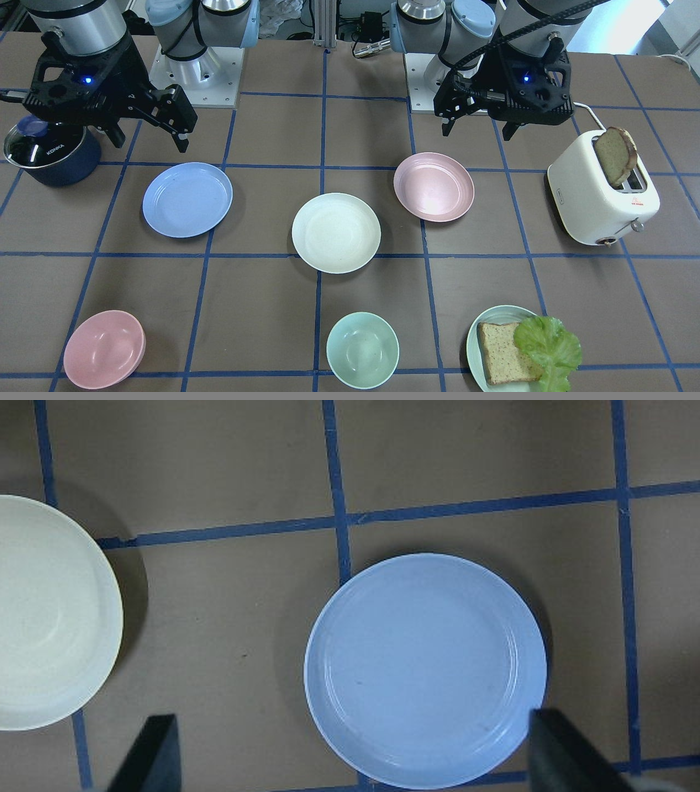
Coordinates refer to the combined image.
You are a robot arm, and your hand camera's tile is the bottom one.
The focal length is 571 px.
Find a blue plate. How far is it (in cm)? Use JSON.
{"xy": [423, 669], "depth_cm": 49.2}
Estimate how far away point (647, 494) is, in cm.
48.1
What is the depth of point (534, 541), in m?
0.486
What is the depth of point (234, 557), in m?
0.492
